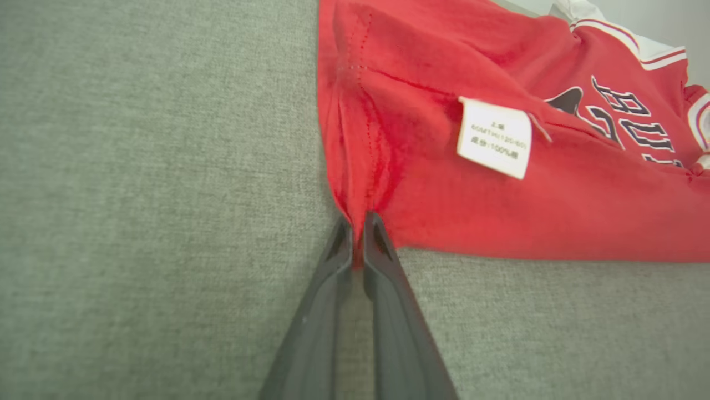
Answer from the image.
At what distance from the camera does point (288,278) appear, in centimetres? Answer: 8.3 centimetres
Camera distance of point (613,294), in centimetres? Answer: 11.7 centimetres
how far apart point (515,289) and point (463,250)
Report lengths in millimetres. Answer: 26 millimetres
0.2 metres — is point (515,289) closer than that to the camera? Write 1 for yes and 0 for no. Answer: 1
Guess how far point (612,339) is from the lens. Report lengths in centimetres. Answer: 10.9 centimetres
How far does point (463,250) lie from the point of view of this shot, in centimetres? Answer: 10.3 centimetres
